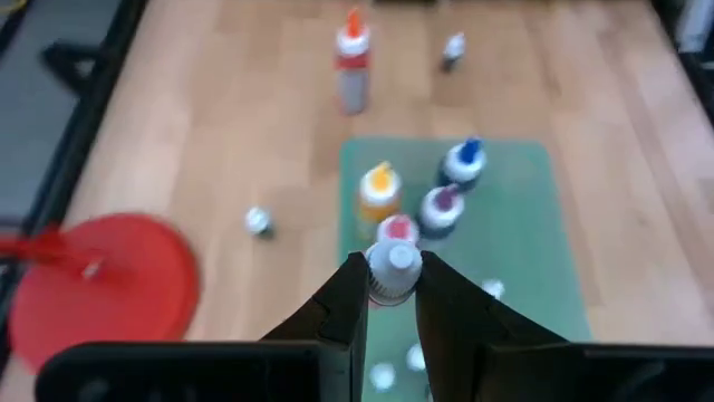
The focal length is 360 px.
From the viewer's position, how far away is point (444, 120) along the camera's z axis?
423mm

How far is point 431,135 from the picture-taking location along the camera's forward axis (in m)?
0.413

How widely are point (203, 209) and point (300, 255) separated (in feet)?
0.372

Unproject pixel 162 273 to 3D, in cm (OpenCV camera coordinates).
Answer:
(-17.2, 5.9, 31.2)

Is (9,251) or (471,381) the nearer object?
(471,381)

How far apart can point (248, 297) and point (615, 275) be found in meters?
0.349

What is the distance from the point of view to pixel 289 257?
0.348 m

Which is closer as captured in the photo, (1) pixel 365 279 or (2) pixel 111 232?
(1) pixel 365 279

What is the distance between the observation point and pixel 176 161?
15.47 inches

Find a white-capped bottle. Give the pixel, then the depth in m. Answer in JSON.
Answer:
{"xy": [393, 268], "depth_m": 0.091}

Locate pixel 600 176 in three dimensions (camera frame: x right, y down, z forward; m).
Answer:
(0.263, -0.030, 0.392)

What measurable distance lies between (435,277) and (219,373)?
0.058 metres

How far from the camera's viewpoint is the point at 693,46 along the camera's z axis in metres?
0.474

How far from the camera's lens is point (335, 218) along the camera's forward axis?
14.43 inches

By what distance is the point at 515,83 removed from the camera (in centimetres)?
45.0

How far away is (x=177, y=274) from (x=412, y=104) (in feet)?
1.015

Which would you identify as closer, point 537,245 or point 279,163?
point 537,245

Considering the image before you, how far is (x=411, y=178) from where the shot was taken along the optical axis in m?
0.388
